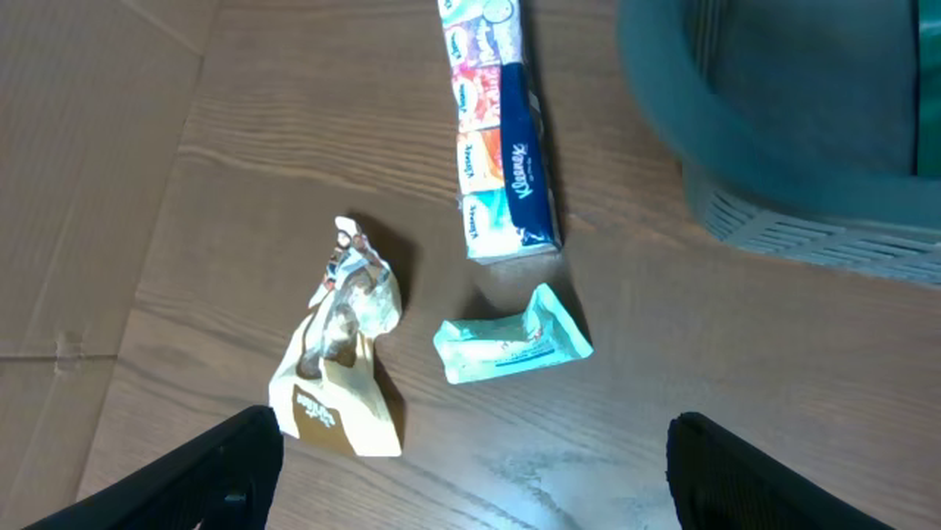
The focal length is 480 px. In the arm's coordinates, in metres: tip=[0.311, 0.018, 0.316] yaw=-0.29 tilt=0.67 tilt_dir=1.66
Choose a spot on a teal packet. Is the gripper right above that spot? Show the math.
Teal packet: at (488, 348)
Going straight down, the gripper lands at: (579, 365)
Error right in the image: about -0.068 m
Error up in the image: about 0.014 m
Image right, in the arm's axes = (cos(yaw), sin(yaw)) = (cos(-0.29), sin(-0.29)) = (0.958, -0.286)
Image up, in the arm's axes = (-sin(yaw), cos(yaw)) = (0.286, 0.958)
Move = error right * image right + error up * image up = -0.068 * (0.958, -0.286) + 0.014 * (0.286, 0.958) = (-0.061, 0.033) m
Target = tip + move = (0.311, 0.018) + (-0.061, 0.033) = (0.250, 0.051) m
Distance to move = sqrt((-0.061)^2 + 0.033^2) = 0.069 m
Lined up (within 0.02 m)? 0.069 >= 0.02, so no
